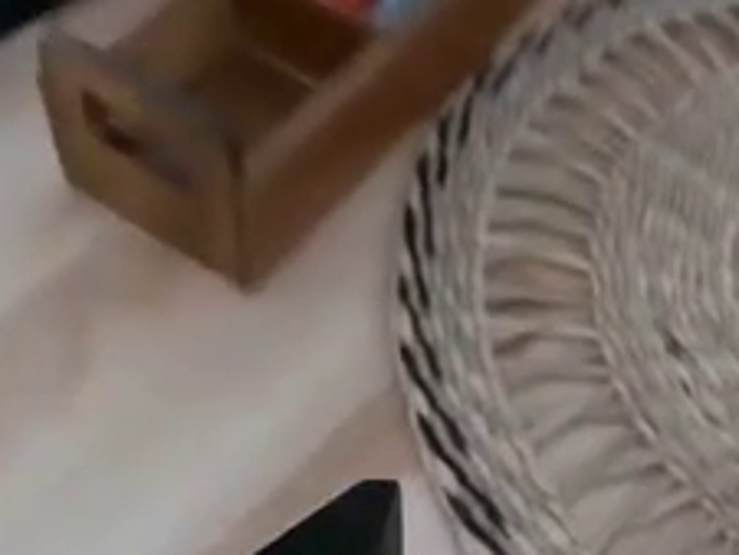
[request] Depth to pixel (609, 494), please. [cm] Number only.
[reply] 30.0
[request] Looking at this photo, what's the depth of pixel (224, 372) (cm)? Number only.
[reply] 32.5
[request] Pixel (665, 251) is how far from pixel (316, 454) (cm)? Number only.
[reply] 13.7
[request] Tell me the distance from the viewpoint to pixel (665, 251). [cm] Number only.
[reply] 35.4
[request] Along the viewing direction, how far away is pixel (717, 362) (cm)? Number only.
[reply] 32.7
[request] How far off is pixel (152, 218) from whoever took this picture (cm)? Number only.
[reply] 34.5
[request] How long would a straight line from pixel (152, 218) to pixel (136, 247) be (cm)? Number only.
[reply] 1.4
